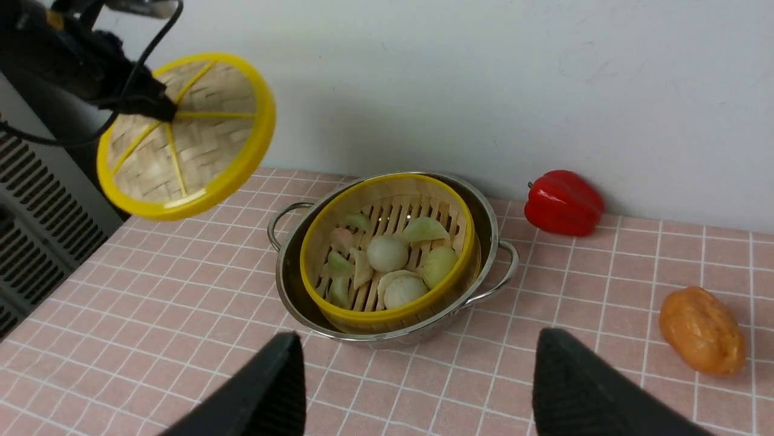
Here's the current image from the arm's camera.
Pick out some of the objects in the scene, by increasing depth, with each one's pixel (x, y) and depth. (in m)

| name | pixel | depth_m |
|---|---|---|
| pale green dumpling | [438, 264] | 0.626 |
| metal pot | [292, 294] | 0.659 |
| red bell pepper | [562, 202] | 0.670 |
| pale green dumpling | [421, 229] | 0.692 |
| yellow-rimmed bamboo steamer basket | [390, 201] | 0.766 |

